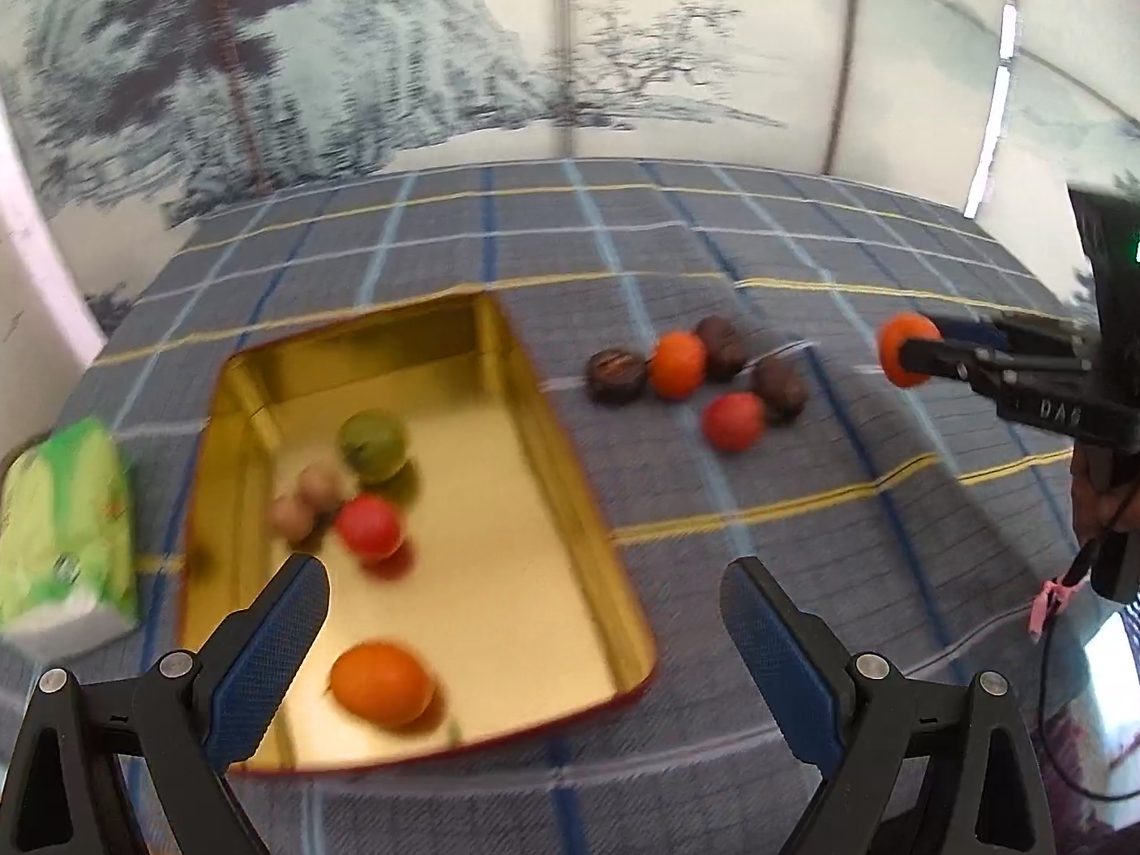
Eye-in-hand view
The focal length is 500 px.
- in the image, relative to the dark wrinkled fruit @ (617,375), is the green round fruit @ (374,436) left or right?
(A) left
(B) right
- A
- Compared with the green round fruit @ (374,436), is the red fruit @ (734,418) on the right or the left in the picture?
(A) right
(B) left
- A
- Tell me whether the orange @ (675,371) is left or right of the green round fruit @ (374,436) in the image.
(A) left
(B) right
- B
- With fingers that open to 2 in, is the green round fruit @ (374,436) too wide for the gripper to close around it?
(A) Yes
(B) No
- B
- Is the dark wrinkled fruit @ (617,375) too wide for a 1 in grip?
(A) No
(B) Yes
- B
